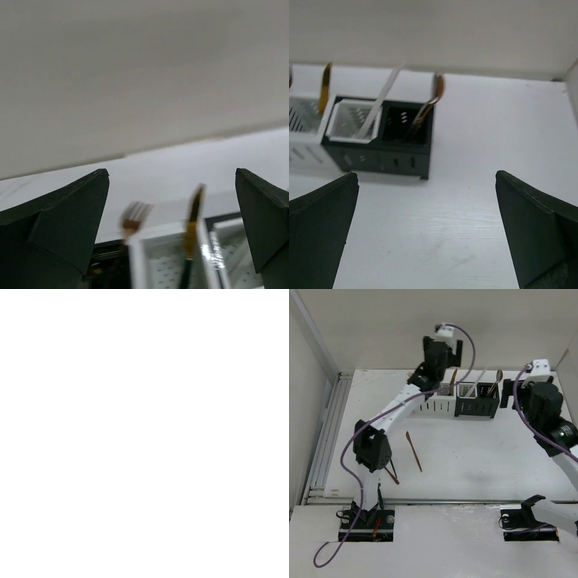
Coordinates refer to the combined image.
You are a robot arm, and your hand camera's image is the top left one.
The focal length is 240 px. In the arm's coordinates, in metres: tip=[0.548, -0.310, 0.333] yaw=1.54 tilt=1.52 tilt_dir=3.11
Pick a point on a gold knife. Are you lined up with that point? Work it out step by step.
Gold knife: at (192, 234)
Where the gripper would land if lowered straight down: (172, 262)
Gap right in the image: about 0.027 m
Gap up in the image: about 0.014 m
Image right, in the arm's axes = (cos(yaw), sin(yaw)) = (cos(1.54), sin(1.54)) = (0.031, 1.000)
Image up, in the arm's axes = (-sin(yaw), cos(yaw)) = (-1.000, 0.031)
Move = gap right * image right + gap up * image up = 0.027 * (0.031, 1.000) + 0.014 * (-1.000, 0.031) = (-0.013, 0.027) m
New position = tip + move = (0.548, -0.310) + (-0.013, 0.027) = (0.535, -0.283) m
Distance to move = sqrt((-0.013)^2 + 0.027^2) = 0.030 m
Lined up (within 0.02 m)? 0.030 >= 0.02, so no
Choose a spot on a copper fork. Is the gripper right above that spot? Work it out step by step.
Copper fork: at (133, 218)
Where the gripper would land if lowered straight down: (172, 262)
Gap right in the image: about -0.048 m
Gap up in the image: about 0.025 m
Image right, in the arm's axes = (cos(yaw), sin(yaw)) = (cos(1.54), sin(1.54)) = (0.031, 1.000)
Image up, in the arm's axes = (-sin(yaw), cos(yaw)) = (-1.000, 0.031)
Move = gap right * image right + gap up * image up = -0.048 * (0.031, 1.000) + 0.025 * (-1.000, 0.031) = (-0.026, -0.047) m
New position = tip + move = (0.548, -0.310) + (-0.026, -0.047) = (0.522, -0.357) m
Distance to move = sqrt((-0.026)^2 + (-0.047)^2) = 0.054 m
Lined up (within 0.02 m)? 0.054 >= 0.02, so no
